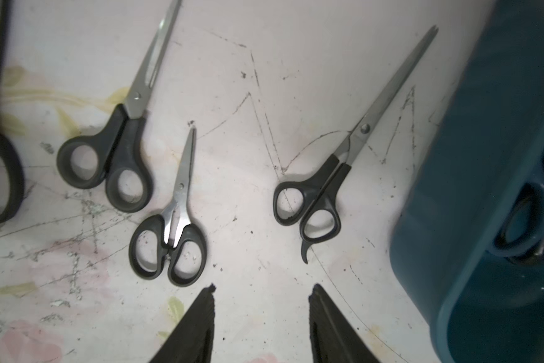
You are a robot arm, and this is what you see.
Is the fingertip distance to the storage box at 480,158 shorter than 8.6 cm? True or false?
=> false
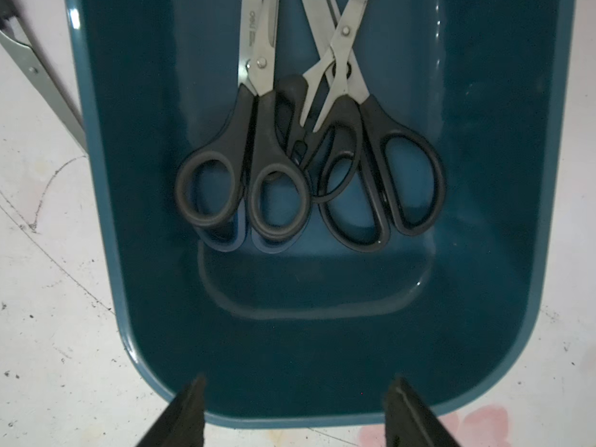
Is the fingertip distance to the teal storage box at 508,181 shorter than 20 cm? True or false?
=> true
